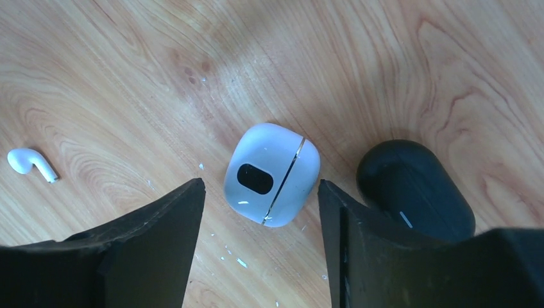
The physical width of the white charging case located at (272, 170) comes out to 4.3 cm.
